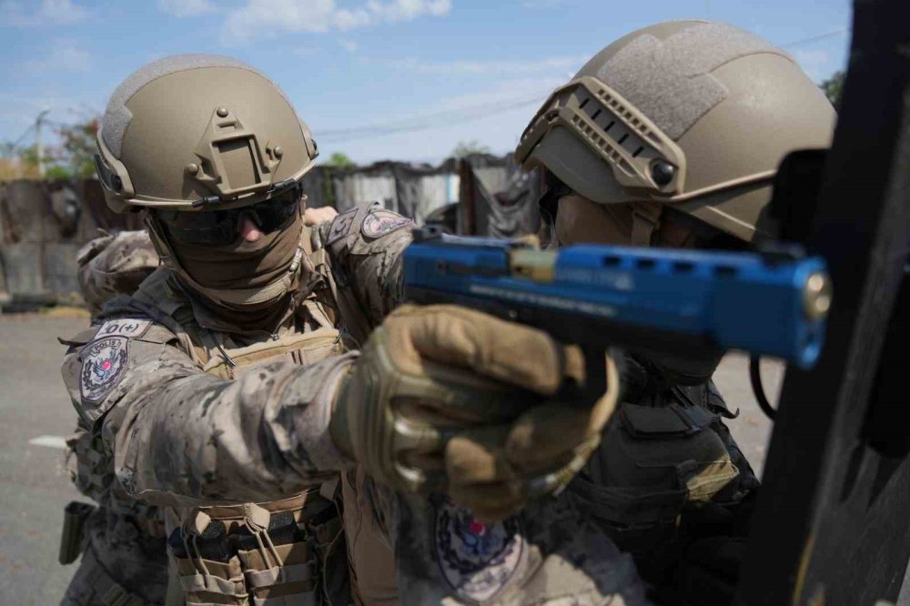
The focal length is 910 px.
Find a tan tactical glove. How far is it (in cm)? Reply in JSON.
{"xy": [468, 409], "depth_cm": 51.3}
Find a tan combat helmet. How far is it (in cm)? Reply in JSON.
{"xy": [682, 125], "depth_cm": 65.2}
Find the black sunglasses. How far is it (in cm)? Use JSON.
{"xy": [229, 220], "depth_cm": 88.3}
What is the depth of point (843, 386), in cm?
44.4
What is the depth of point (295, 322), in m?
0.98
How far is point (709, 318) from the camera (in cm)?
43.5
